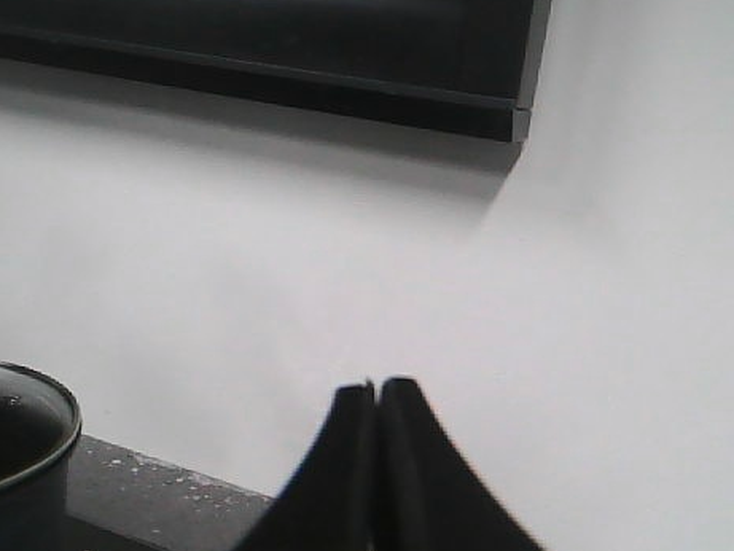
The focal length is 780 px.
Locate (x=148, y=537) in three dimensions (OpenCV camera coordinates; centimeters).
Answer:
(-14.7, 17.6, 54.6)

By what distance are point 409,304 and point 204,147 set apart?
192 millimetres

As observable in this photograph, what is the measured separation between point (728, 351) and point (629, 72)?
174 mm

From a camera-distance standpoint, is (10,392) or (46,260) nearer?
(10,392)

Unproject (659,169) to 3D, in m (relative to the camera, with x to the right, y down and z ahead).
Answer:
(0.173, -0.063, 0.455)

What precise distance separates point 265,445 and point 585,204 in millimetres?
301

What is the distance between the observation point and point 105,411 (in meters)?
0.656

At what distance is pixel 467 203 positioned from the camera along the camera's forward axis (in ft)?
1.658

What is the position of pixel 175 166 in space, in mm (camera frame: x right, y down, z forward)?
(-143, -82, 585)

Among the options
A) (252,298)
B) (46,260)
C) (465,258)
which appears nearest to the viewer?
(465,258)

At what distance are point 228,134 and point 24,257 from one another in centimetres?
22.3

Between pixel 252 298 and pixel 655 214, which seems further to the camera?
pixel 252 298

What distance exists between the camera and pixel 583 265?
0.485m

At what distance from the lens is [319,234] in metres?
0.551

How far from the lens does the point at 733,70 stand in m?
0.430

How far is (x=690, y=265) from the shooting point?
46.0cm

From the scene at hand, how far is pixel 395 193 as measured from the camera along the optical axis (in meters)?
0.523

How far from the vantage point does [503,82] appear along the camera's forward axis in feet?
1.373

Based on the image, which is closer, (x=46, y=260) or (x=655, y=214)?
(x=655, y=214)

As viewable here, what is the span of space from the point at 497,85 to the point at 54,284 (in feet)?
1.360

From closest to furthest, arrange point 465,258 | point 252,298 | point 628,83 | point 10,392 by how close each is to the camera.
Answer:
point 10,392 < point 628,83 < point 465,258 < point 252,298

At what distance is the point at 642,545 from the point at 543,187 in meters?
0.236

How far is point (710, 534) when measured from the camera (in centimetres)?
48.8
